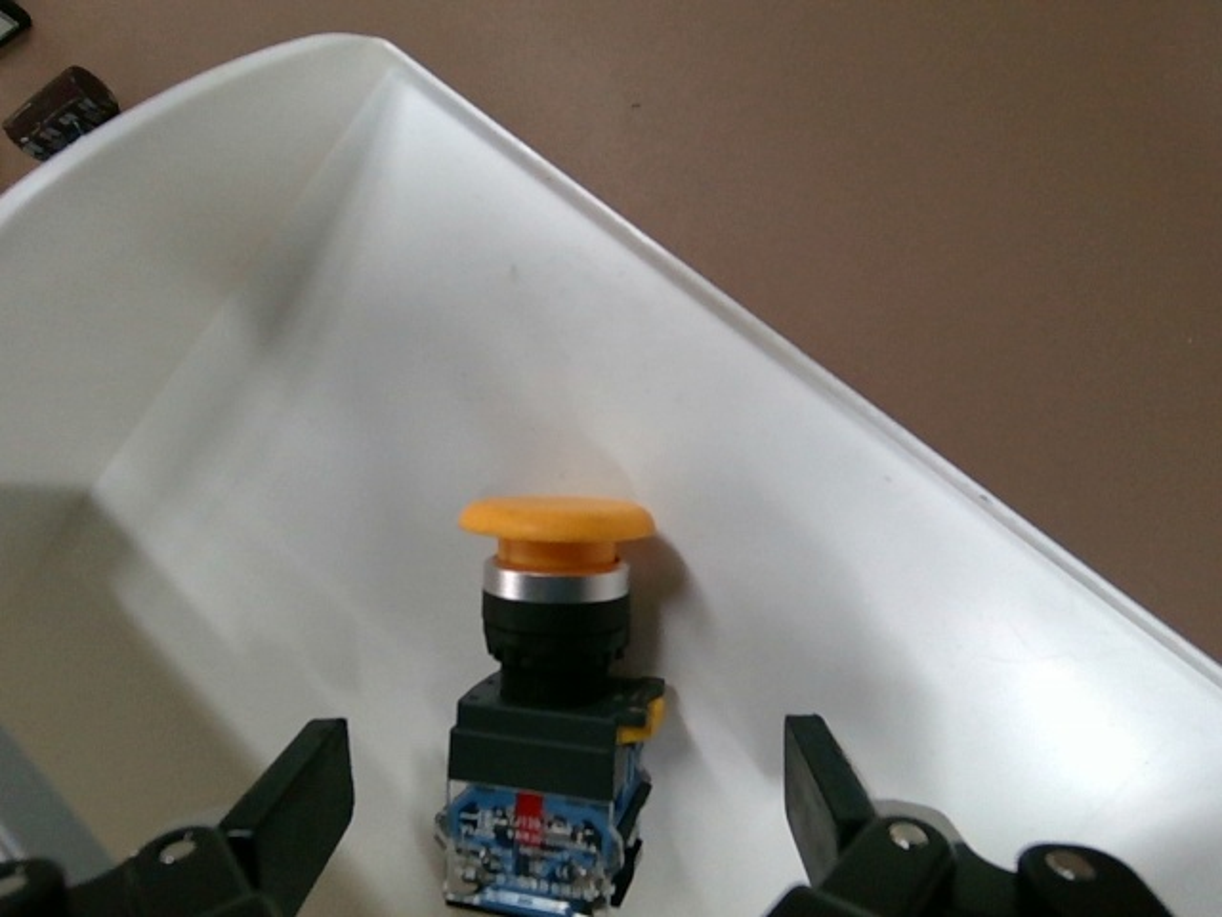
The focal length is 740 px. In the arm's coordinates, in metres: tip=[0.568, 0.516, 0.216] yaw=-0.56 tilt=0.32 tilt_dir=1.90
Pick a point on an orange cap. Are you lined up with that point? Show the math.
Orange cap: at (569, 535)
Spot straight below the gripper: (567, 730)
Gap right in the image ≈ 0.009 m
Gap up in the image ≈ 0.044 m
Image right, in the arm's axes = (cos(yaw), sin(yaw)) = (cos(-0.56), sin(-0.56)) = (0.847, -0.531)
Image up, in the arm's axes = (-sin(yaw), cos(yaw)) = (0.531, 0.847)
Move = gap right × image right + gap up × image up = 0.009 × (0.847, -0.531) + 0.044 × (0.531, 0.847) = (0.031, 0.032) m
Target = tip + move = (0.568, 0.516) + (0.031, 0.032) = (0.599, 0.548) m
Length of the move = √(0.031² + 0.032²) = 0.045 m
Lined up (within 0.02 m)? 0.045 ≥ 0.02, so no
